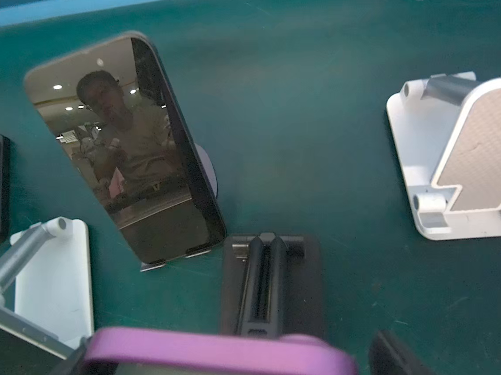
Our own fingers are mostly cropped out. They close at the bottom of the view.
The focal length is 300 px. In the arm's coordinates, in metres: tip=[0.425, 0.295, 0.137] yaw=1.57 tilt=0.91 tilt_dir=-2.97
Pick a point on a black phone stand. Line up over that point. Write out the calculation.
Black phone stand: pixel (272, 285)
Spot straight below the gripper: (228, 349)
Offset right in the image ≈ 0.009 m
Offset up in the image ≈ 0.025 m
Image right, in the arm's axes = (cos(yaw), sin(yaw)) = (cos(1.57), sin(1.57)) = (0.001, 1.000)
Image up, in the arm's axes = (-sin(yaw), cos(yaw)) = (-1.000, 0.001)
Move = offset right × image right + offset up × image up = 0.009 × (0.001, 1.000) + 0.025 × (-1.000, 0.001) = (-0.025, 0.009) m
Goal = tip + move = (0.425, 0.295) + (-0.025, 0.009) = (0.400, 0.304) m
Length of the move = √((-0.025)² + 0.009²) = 0.027 m
Lined up already (within 0.02 m)? 0.027 ≥ 0.02, so no
